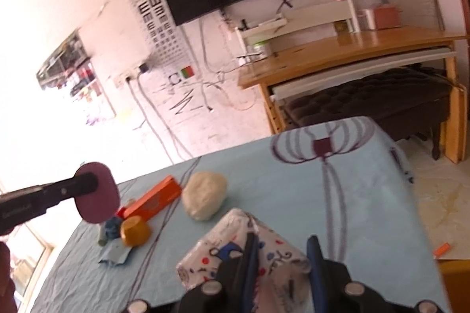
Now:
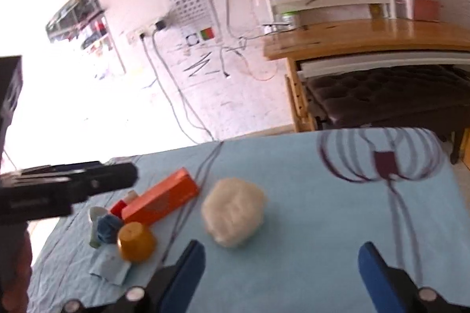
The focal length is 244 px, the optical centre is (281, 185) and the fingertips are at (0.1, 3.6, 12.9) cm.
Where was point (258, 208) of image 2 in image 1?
[221, 188]
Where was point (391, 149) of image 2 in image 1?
[328, 135]
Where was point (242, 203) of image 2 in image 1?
[209, 184]
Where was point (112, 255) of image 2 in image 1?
[117, 244]
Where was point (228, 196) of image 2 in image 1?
[199, 182]
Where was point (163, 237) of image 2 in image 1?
[157, 226]
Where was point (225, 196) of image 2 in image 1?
[197, 183]
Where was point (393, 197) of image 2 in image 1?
[325, 167]
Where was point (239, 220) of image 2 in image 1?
[206, 196]
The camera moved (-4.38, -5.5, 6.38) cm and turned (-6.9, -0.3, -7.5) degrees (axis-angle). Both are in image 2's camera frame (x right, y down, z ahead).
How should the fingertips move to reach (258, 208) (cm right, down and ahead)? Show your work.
In image 1: (221, 188)
Lens distortion: small
Without the rotation = (221, 188) rotated by (6.9, 0.3, 7.5) degrees = (224, 151)
Parallax in y = 151 - 208 = -57 px
Pixels from centre = 151 - 185 = -34 px
Depth = (focal length * move down - pixels from centre * move ahead) / parallax = (244 * (-5.5) - (-34) * 6.38) / (-57) = (-1342 - (-216.92)) / (-57) = -1125.08 / (-57) = 19.7 cm
Right of the camera = (x - centre x) * depth / focal length = (258 - 281) * 19.7 / 244 = -1.9 cm
Down from the camera = (y - centre y) * depth / focal length = (208 - 185) * 19.7 / 244 = 1.9 cm
From the fingertips = (right, down, depth) - fingertips = (-1.9, 1.9, 19.7) - (0.1, 3.6, 12.9) = (-2.0, -1.7, 6.8) cm
If I closed now, would that point be between the fingertips? no
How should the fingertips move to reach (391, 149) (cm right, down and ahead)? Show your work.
In image 1: (328, 135)
Lens distortion: too large to triangulate
Estimated depth ~ 24.1 cm
Right of the camera ~ 11.8 cm
Down from the camera ~ -3.9 cm
From the fingertips = (right, down, depth) - fingertips = (11.8, -3.9, 24.1) - (0.1, 3.6, 12.9) = (11.7, -7.5, 11.2) cm
If I closed now, would that point be between the fingertips? no
